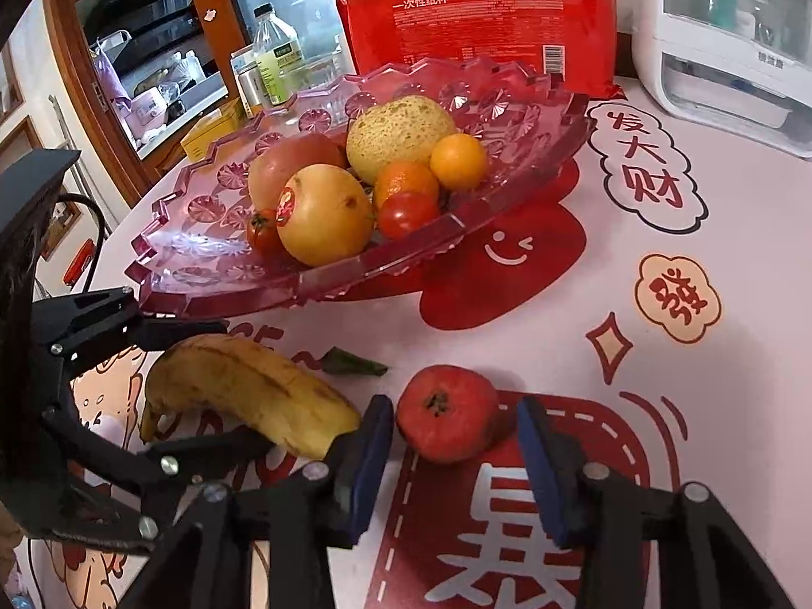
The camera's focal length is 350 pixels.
1. To get the green leaf over to the small red fruit located at (447, 414), would it have to move closer to the camera or farther from the camera?
closer
2. So the gripper opens to 0.014 m. Is the small red fruit located at (447, 414) narrow enough for it? Yes or no?
No
